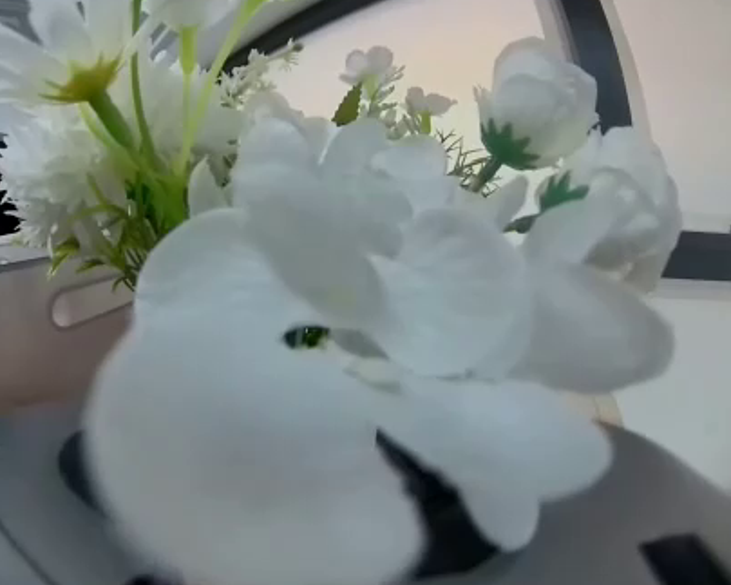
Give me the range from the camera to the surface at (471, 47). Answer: Close to 22.9 in.
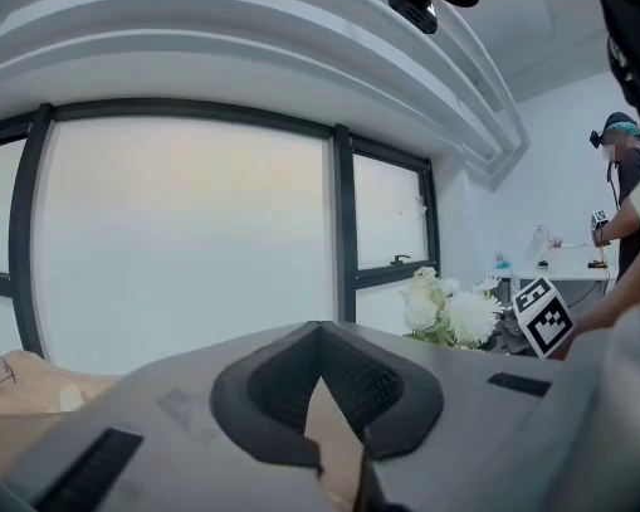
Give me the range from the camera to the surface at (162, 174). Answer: Close to 24.4 in.
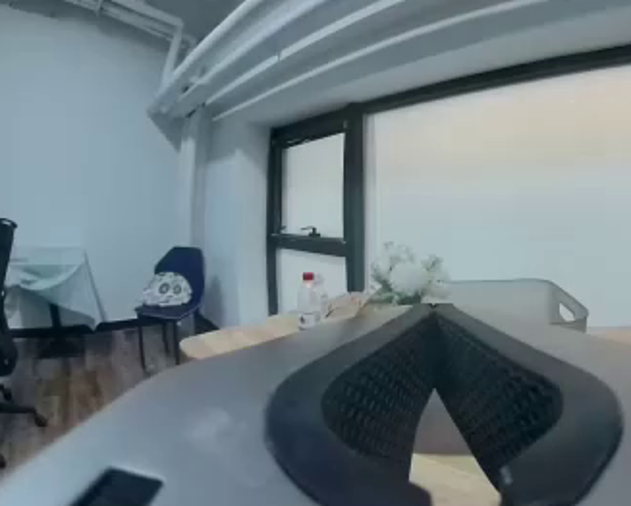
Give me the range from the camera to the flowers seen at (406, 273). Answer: Close to 19.1 in.
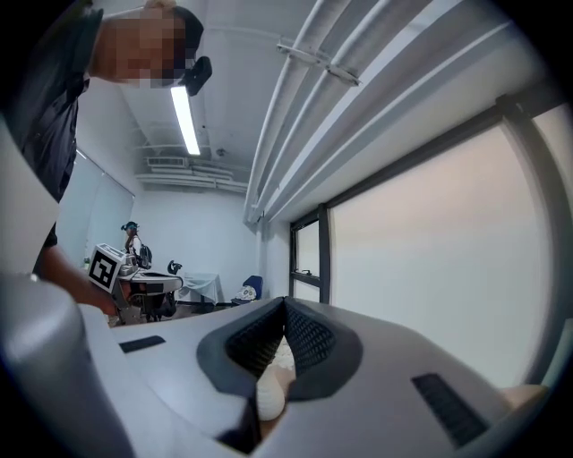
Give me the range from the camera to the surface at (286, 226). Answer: Close to 90.4 in.
